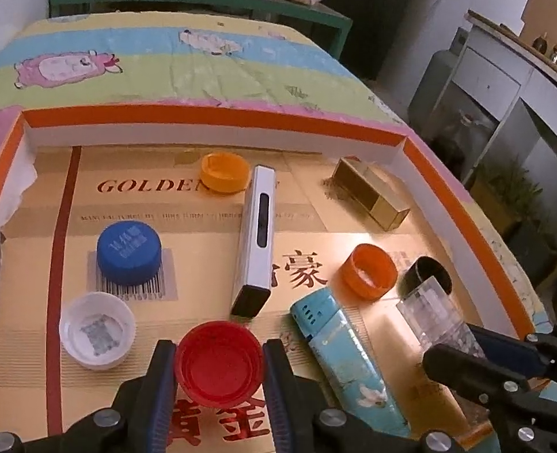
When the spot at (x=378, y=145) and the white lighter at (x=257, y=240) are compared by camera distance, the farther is the spot at (x=378, y=145).
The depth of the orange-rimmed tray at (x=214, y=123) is 229 millimetres.
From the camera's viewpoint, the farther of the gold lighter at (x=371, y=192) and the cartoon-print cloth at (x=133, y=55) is the cartoon-print cloth.
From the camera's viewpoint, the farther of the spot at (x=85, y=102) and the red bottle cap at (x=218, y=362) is the spot at (x=85, y=102).
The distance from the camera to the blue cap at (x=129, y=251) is 141 millimetres.
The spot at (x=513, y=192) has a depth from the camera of 1132 millimetres.
